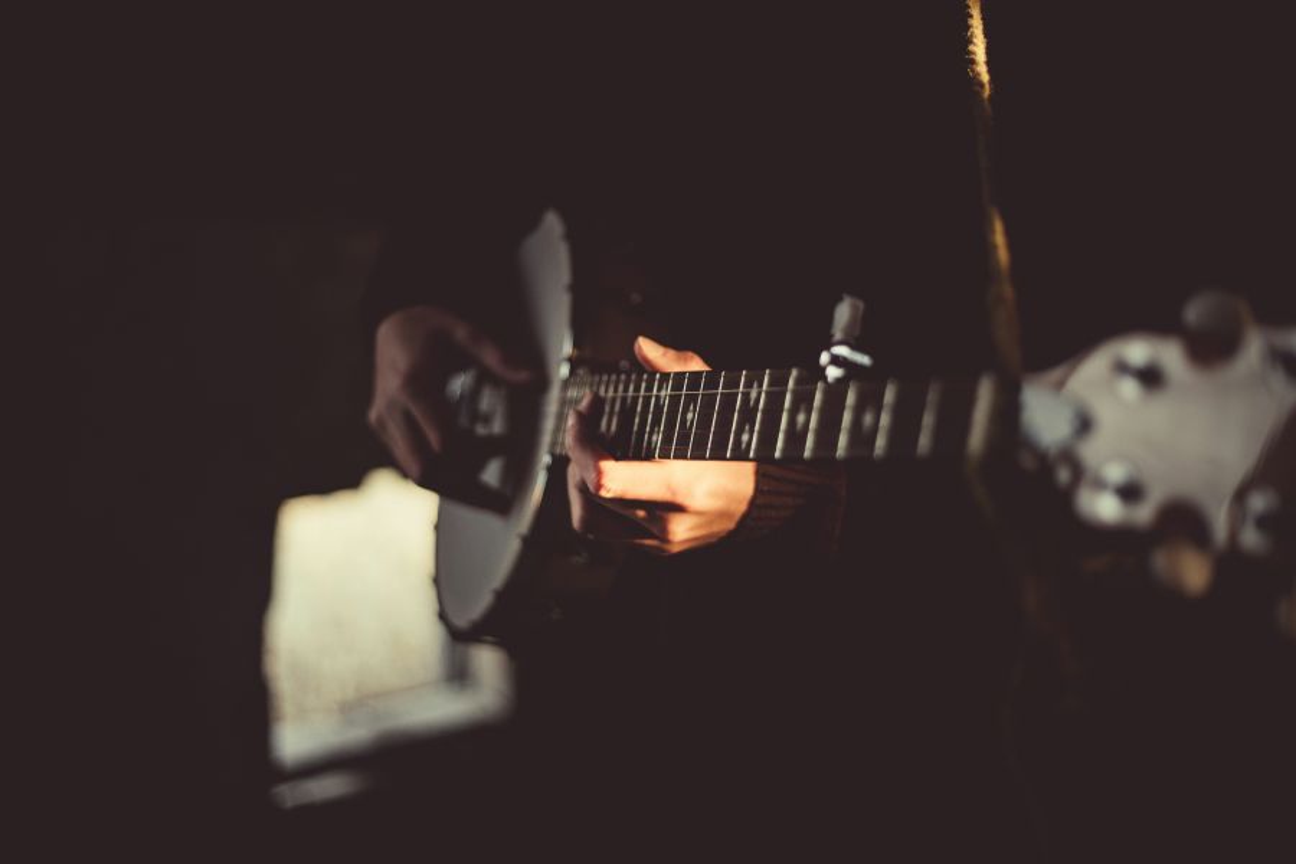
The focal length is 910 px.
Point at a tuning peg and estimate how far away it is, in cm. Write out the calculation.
Position in the image: (846, 340)
Opposite edges: (838, 380), (851, 295)
Span in the image = √((851 - 838)² + (380 - 295)²) = 86 px
Physical span ≈ 4.1 cm
Depth = focal length × physical span / span in the image = 910 × 4.1 / 86 = 43.4 cm
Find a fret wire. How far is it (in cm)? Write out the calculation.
Position in the image: (785, 416)
Opposite edges: (776, 458), (795, 369)
Span in the image = √((795 - 776)² + (458 - 369)²) = 91 px
Physical span ≈ 4.3 cm
Depth = focal length × physical span / span in the image = 910 × 4.3 / 91 = 43.0 cm
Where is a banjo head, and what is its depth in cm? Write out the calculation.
Position in the image: (507, 527)
Opposite edges: (464, 634), (562, 222)
Span in the image = √((562 - 464)² + (634 - 222)²) = 423 px
Physical span ≈ 30.1 cm
Depth = focal length × physical span / span in the image = 910 × 30.1 / 423 = 64.8 cm
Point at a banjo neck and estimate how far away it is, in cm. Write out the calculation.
Position in the image: (782, 416)
Opposite edges: (562, 412), (994, 416)
Span in the image = √((994 - 562)² + (416 - 412)²) = 432 px
Physical span ≈ 20.3 cm
Depth = focal length × physical span / span in the image = 910 × 20.3 / 432 = 42.8 cm
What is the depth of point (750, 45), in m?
0.59
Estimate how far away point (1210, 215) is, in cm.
42.6
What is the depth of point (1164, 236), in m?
0.43
